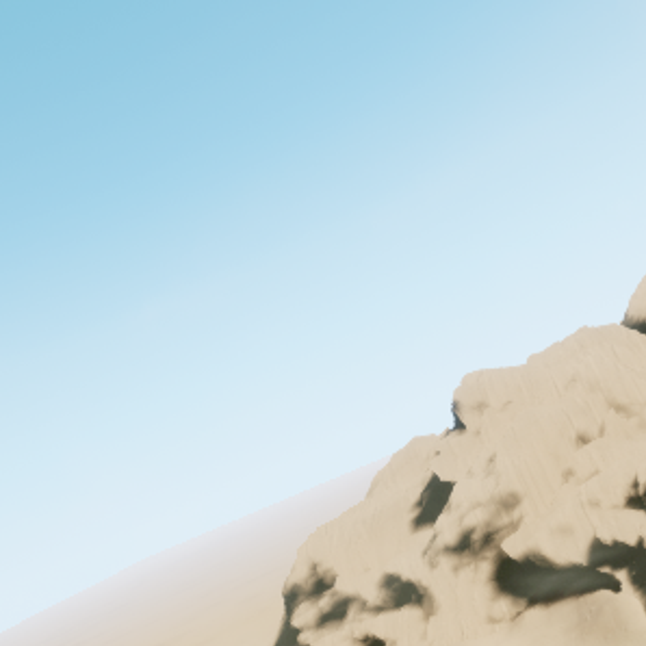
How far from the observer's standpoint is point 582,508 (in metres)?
68.7

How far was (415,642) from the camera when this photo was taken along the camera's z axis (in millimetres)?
75222

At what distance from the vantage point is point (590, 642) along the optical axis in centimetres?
5669

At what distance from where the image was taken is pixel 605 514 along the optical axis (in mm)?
66799

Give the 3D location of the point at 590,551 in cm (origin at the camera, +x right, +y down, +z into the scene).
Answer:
(2573, 2256, 6530)

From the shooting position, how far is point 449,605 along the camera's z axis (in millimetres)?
75278

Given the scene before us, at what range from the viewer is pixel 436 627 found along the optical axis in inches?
2897

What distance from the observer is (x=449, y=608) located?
75008mm

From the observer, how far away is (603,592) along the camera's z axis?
6198 centimetres

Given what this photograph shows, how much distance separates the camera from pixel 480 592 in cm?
7451
